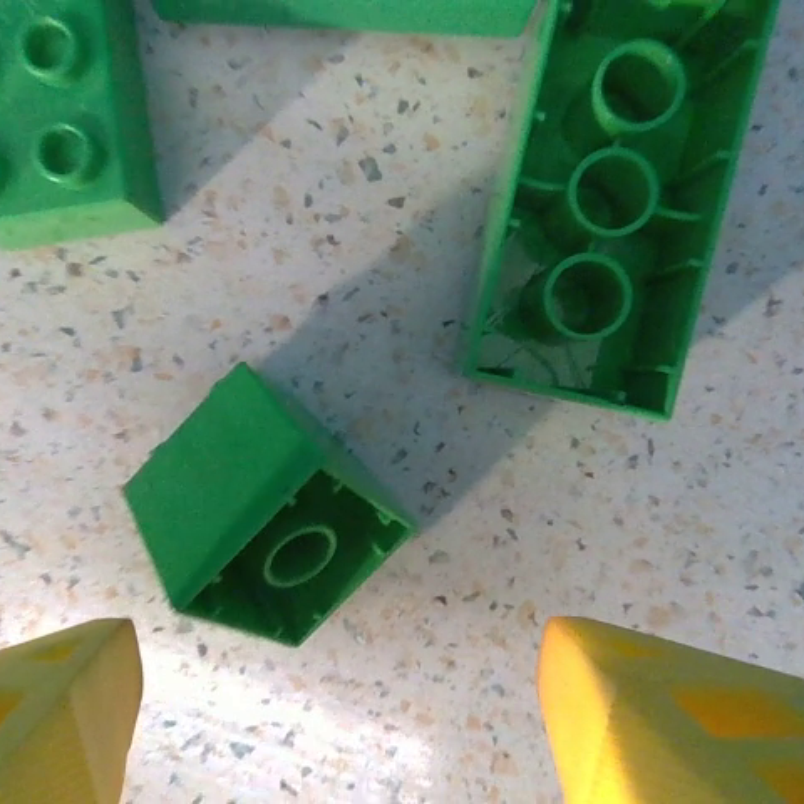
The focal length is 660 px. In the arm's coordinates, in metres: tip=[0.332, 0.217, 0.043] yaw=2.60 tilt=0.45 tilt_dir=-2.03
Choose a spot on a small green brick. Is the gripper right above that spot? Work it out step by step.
Small green brick: pixel (268, 536)
Spot straight below the gripper: (343, 604)
Gap right in the image ≈ -0.011 m
Gap up in the image ≈ 0.014 m
Image right, in the arm's axes = (cos(yaw), sin(yaw)) = (cos(2.60), sin(2.60)) = (-0.857, 0.516)
Image up, in the arm's axes = (-sin(yaw), cos(yaw)) = (-0.516, -0.857)
Move = gap right × image right + gap up × image up = -0.011 × (-0.857, 0.516) + 0.014 × (-0.516, -0.857) = (0.002, -0.018) m
Target = tip + move = (0.332, 0.217) + (0.002, -0.018) = (0.334, 0.199) m
Length of the move = √(0.002² + (-0.018)²) = 0.018 m
Lined up (within 0.02 m)? 0.018 < 0.02, so yes
